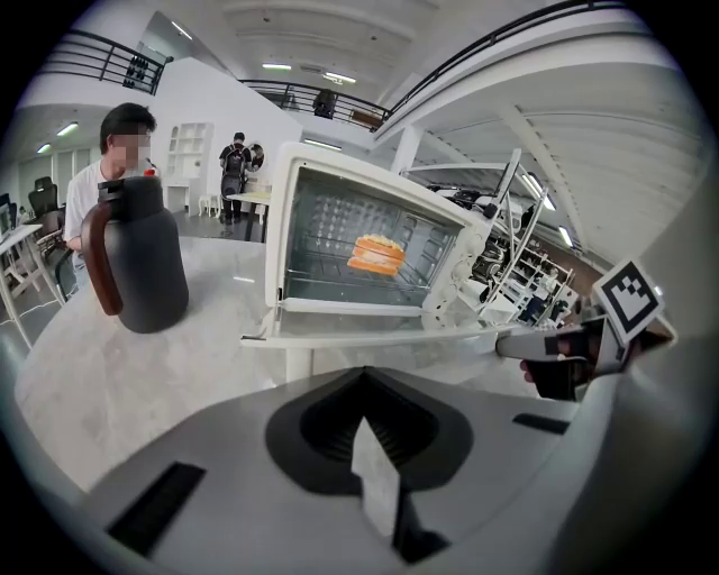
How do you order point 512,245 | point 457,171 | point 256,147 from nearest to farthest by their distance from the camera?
1. point 512,245
2. point 457,171
3. point 256,147

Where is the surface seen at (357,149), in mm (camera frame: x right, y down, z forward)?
(-41, -3723, 3904)

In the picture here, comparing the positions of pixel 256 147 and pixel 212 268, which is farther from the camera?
pixel 256 147

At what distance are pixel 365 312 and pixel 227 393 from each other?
271 millimetres

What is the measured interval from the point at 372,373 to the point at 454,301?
595 millimetres

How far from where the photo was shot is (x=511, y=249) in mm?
1145

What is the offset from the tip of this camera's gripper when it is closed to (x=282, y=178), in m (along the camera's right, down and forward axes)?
(-0.100, -0.182, 0.063)

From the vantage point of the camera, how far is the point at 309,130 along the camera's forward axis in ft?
10.533

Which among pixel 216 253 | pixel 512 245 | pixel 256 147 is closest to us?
pixel 216 253

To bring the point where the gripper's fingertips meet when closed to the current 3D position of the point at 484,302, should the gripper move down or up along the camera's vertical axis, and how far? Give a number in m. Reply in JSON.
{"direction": "down", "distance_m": 0.119}

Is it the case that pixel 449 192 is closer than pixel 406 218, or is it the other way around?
pixel 406 218

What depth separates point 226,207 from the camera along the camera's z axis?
8.065 feet

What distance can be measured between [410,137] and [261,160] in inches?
100.31

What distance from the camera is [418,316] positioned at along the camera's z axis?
0.401 m

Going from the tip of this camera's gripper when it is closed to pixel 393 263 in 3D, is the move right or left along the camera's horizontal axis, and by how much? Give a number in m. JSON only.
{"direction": "right", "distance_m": 0.064}

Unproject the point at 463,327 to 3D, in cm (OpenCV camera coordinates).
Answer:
(30.4, 12.4, 43.9)

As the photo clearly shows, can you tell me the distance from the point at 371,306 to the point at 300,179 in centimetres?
26.9

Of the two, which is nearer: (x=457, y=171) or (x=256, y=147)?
(x=457, y=171)

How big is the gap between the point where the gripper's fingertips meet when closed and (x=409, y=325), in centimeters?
28.5

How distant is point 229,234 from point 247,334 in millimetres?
2686

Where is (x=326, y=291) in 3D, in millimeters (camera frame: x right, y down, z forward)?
(-70, 14, 353)

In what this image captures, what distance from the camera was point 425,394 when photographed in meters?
0.069

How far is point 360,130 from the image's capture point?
3422 millimetres

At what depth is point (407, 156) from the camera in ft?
7.391

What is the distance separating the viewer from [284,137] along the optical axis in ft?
7.376

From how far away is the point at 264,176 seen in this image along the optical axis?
2486 mm

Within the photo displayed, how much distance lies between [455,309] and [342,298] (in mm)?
406
